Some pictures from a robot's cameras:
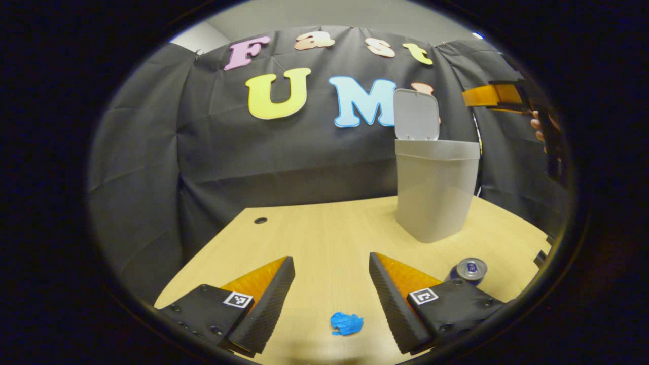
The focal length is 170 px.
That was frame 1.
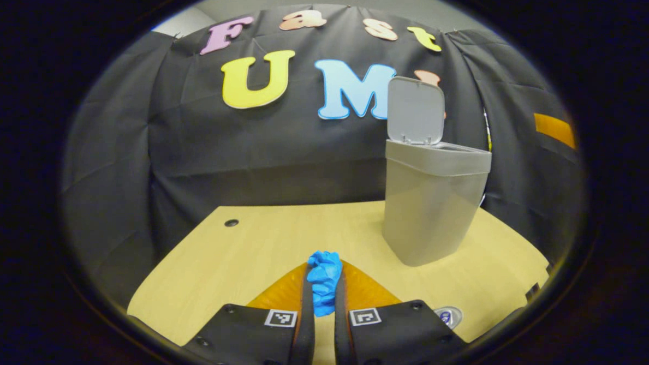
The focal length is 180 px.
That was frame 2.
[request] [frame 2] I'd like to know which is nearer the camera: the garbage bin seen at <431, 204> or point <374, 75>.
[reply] garbage bin seen at <431, 204>
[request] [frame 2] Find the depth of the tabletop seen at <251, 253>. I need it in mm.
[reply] 426
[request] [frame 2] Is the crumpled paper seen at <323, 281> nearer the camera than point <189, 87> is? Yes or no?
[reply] Yes.
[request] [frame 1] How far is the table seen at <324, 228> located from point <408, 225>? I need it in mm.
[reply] 286
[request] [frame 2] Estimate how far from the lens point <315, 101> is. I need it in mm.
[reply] 650
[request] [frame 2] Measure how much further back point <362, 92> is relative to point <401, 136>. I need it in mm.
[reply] 214
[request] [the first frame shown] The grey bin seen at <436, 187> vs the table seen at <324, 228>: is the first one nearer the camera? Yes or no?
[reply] Yes.
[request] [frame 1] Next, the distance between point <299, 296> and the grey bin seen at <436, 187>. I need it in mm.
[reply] 415
